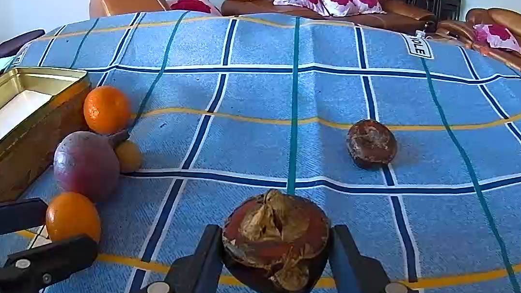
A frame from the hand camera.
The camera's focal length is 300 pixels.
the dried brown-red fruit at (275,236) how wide 4.1 cm
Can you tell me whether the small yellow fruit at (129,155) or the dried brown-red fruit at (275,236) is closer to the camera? The dried brown-red fruit
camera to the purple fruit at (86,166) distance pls 16.3 cm
